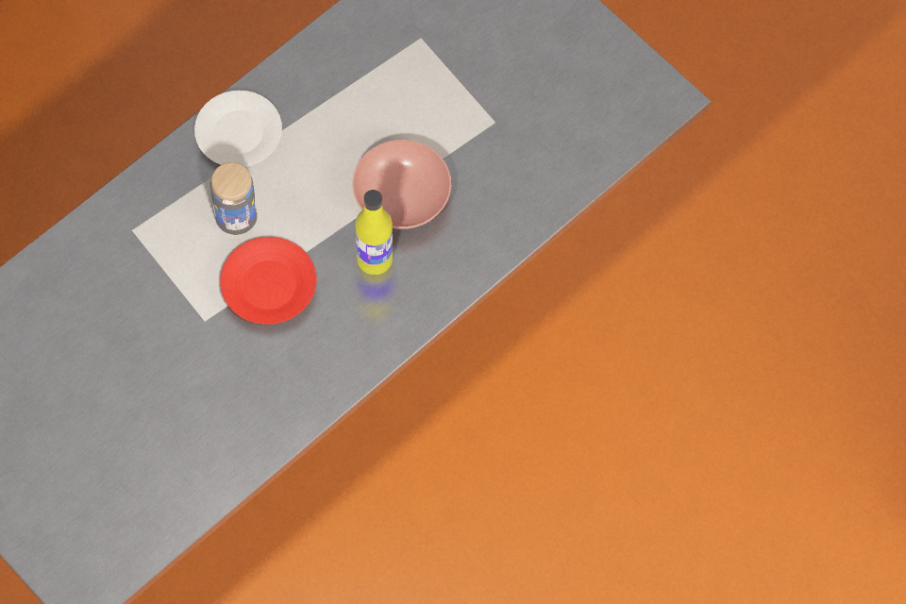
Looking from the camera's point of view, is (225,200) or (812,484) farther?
(812,484)

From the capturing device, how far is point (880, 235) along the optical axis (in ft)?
16.124

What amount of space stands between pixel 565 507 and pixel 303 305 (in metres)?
0.833

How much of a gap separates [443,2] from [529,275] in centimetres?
71.6

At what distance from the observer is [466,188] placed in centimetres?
421.3

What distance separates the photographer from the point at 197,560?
4.614m

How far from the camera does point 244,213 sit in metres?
4.101

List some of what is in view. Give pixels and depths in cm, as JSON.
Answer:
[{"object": "bottle", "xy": [374, 235], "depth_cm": 401.0}, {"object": "plate", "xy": [238, 128], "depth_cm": 424.7}]

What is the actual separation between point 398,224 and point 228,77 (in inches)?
39.36

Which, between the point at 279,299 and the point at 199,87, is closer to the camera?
the point at 279,299

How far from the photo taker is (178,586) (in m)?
4.593

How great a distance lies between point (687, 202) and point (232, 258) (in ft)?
3.852

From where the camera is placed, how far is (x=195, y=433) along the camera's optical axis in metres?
4.022

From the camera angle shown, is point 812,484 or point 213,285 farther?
point 812,484

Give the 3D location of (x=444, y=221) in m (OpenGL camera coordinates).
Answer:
(-0.014, 0.138, -4.186)

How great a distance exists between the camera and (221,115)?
13.962 ft

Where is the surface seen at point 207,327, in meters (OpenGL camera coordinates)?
(-0.410, -0.043, -4.098)

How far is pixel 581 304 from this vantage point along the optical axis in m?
4.842
